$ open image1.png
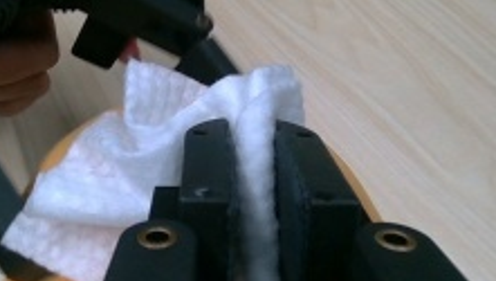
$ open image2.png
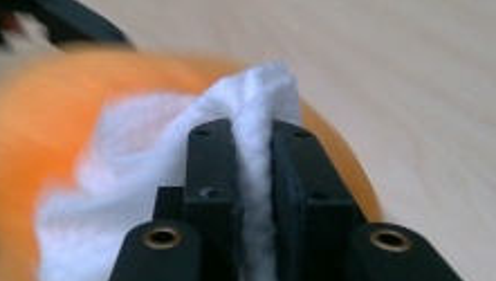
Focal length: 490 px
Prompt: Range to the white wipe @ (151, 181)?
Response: 96 mm.

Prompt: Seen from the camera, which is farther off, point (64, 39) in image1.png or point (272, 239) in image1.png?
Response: Point (64, 39) in image1.png.

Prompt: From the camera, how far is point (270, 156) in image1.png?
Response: 94 mm.

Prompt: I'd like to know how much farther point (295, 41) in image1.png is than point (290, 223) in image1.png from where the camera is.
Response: 209 mm.

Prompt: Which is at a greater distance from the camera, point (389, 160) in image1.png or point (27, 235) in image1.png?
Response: Point (389, 160) in image1.png.

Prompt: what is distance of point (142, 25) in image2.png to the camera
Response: 314 mm.

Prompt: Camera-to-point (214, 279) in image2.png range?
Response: 76 mm.

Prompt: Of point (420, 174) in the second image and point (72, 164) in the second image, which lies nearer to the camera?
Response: Point (72, 164) in the second image.

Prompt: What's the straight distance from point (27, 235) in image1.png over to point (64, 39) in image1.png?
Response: 226 mm.

